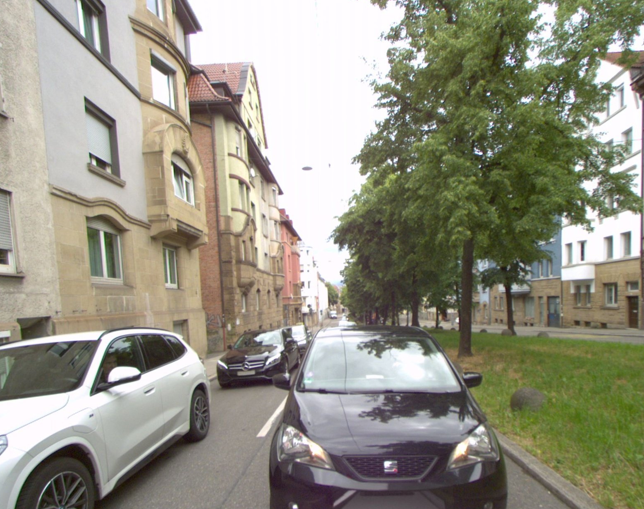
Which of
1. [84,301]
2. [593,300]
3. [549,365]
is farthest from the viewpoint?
[593,300]

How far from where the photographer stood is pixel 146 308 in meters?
12.7

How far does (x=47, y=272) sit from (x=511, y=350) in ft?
43.0

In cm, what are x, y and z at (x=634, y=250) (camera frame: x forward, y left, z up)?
(2347, -1965, 19)

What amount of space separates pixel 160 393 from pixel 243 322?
2023 centimetres

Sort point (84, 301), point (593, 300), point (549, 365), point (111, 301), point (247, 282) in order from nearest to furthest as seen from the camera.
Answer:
point (549, 365) → point (84, 301) → point (111, 301) → point (247, 282) → point (593, 300)

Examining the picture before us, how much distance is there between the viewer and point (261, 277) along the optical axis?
30.0m

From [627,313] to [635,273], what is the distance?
8.72 ft

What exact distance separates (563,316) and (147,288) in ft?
105

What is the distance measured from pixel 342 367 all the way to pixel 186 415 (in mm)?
2201

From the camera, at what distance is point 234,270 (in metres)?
22.8

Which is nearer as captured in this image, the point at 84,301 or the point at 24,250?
the point at 24,250

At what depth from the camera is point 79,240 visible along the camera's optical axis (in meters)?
10.0

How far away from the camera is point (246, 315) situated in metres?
24.5

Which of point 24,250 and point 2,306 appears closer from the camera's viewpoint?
point 2,306

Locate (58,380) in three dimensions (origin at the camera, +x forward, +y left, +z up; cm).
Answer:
(420, 300, -144)

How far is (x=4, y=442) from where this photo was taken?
7.89 ft

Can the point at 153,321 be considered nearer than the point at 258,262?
Yes

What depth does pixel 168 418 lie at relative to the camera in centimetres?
414

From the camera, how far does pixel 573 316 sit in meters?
29.3

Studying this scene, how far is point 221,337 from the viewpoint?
22.3 meters

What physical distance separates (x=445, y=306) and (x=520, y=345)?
15.2 metres

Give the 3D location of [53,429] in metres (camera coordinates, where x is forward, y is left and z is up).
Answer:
(2.66, 1.98, -1.29)
